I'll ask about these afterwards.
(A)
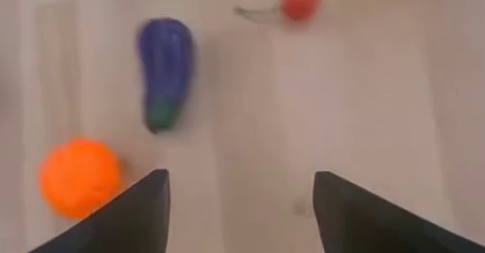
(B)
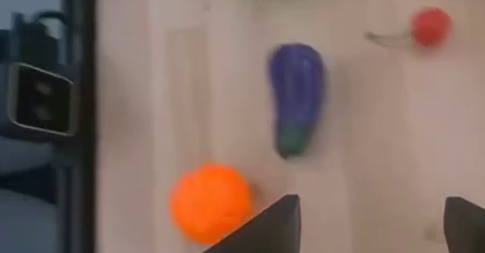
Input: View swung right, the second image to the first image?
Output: yes
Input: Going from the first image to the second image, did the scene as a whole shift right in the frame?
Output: yes
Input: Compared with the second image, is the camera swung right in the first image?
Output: yes
